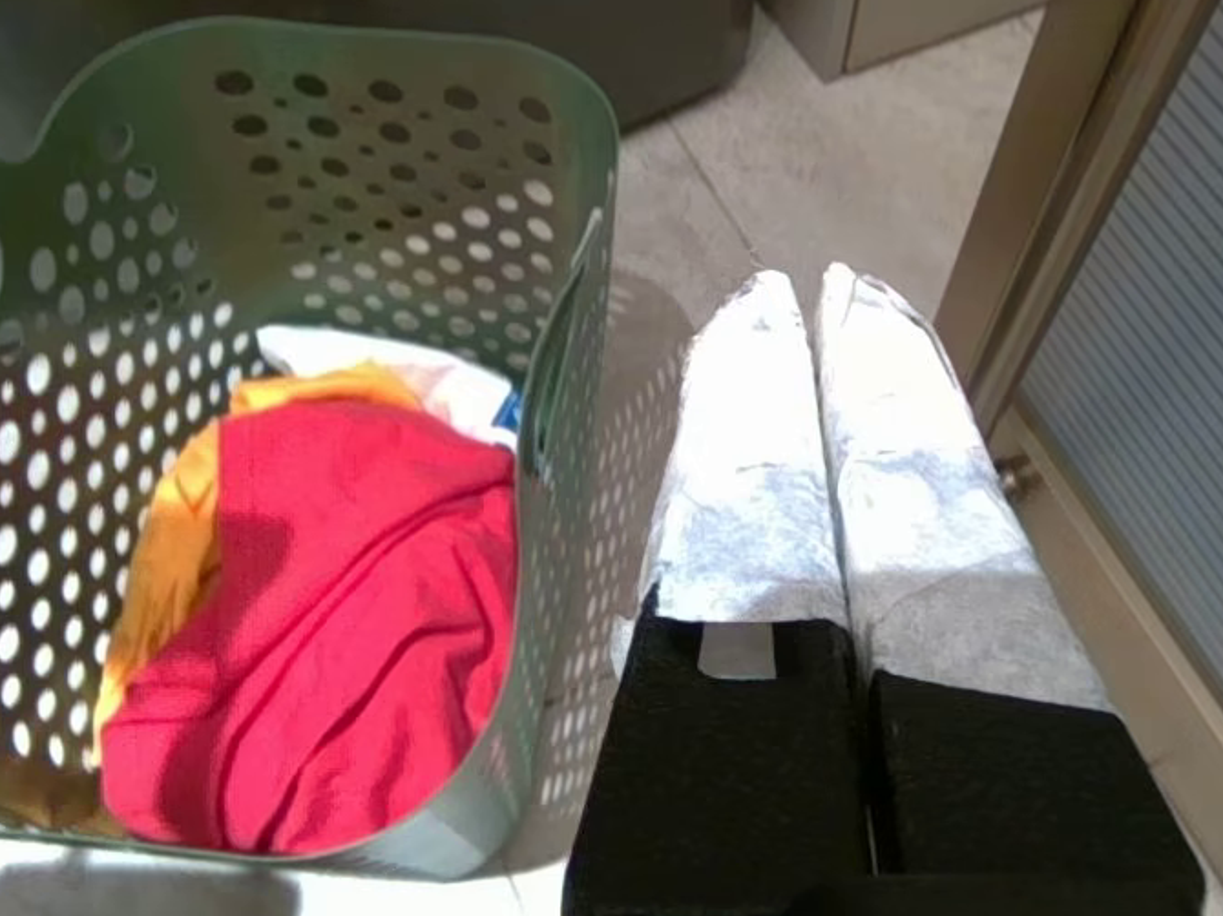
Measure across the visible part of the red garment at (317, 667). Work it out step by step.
Physical span ≈ 25.4 cm
Edges: (247, 851), (416, 412)
Span in pixels = √((416 − 247)² + (851 − 412)²) = 470 px
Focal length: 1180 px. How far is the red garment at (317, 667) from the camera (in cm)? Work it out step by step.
Depth = focal length × physical span ÷ span in pixels = 1180 × 25.4 ÷ 470 = 63.8 cm
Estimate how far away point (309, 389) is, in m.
0.722
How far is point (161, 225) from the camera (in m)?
0.646
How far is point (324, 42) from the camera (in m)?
0.609
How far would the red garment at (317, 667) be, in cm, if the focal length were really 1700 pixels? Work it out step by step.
Depth = focal length × physical span ÷ span in pixels = 1700 × 25.4 ÷ 470 = 91.9 cm
